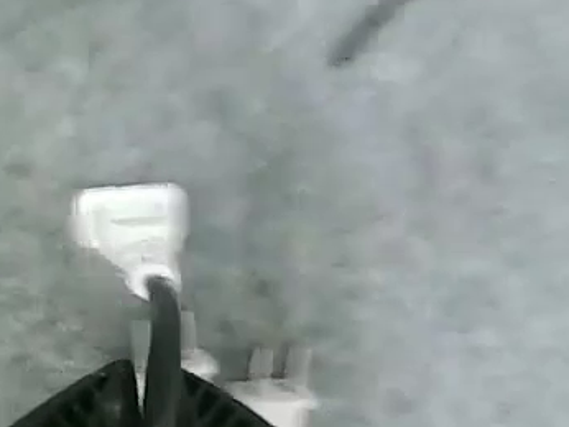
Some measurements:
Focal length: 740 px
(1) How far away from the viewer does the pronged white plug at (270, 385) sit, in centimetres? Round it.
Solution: I'd estimate 23 cm.
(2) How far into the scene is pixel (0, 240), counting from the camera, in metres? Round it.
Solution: Maybe 0.18 m.
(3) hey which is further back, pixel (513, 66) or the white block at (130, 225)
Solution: Pixel (513, 66) is more distant.
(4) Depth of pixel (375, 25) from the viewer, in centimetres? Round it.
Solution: I'd say 23 cm.
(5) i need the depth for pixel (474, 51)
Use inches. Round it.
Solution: Estimated at 10 in.
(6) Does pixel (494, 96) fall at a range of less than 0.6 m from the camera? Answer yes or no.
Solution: Yes.
